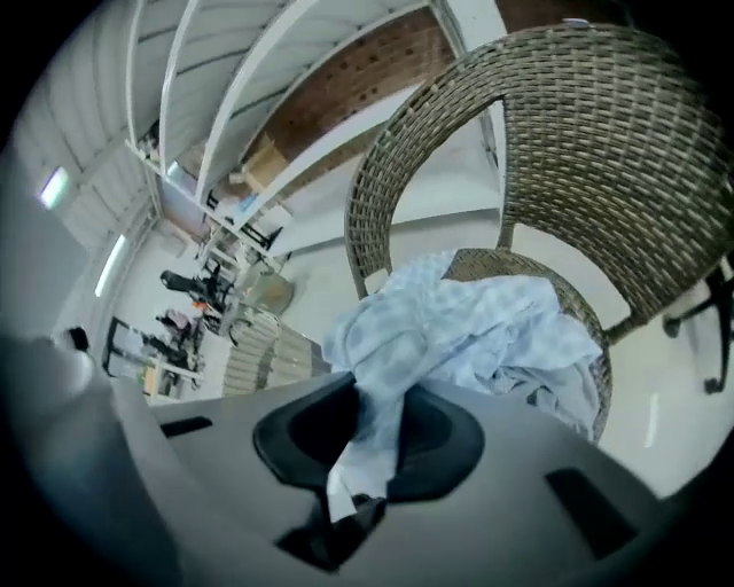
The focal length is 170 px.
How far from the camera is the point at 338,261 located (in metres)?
1.158

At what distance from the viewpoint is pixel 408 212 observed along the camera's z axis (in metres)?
0.753

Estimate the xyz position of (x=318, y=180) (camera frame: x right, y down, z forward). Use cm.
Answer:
(-50.5, -98.4, 140.6)

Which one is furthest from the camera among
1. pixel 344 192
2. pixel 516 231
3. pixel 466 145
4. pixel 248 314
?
pixel 344 192

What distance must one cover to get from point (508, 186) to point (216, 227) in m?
3.405

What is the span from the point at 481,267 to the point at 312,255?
1374mm

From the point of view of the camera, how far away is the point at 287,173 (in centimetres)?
70.9

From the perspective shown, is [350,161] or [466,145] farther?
[350,161]

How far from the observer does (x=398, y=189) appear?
253 millimetres

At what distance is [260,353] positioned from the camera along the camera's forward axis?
2.093ft

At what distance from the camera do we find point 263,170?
32.74 inches

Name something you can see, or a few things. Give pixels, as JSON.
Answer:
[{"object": "light blue cloth", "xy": [483, 333]}]

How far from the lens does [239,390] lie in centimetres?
53.8

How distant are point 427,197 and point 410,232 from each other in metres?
0.234

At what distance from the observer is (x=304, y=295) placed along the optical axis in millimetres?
1203

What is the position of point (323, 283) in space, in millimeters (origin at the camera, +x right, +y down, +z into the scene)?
(-330, -25, 1134)

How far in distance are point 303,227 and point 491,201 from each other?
1361 millimetres

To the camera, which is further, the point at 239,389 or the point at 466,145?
the point at 466,145
